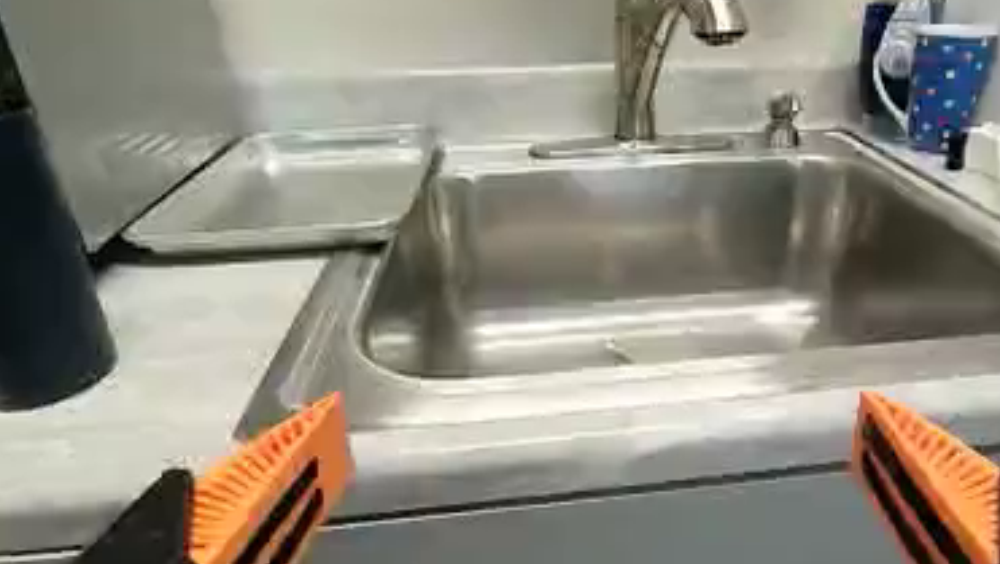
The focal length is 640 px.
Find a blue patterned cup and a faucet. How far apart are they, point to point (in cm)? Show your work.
Blue patterned cup: pixel (958, 52), depth ≈ 74.7 cm
Faucet: pixel (707, 4), depth ≈ 56.8 cm
Difference across the image ≈ 32.3 cm
Depth difference = 74.7 - 56.8 = 17.9 cm
Straight-line distance = sqrt(difference across the image^2 + depth difference^2) = sqrt(32.3^2 + 17.9^2) = 36.9 cm
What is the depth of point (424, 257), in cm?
66.5
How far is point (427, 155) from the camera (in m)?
0.78
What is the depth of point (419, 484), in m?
0.36
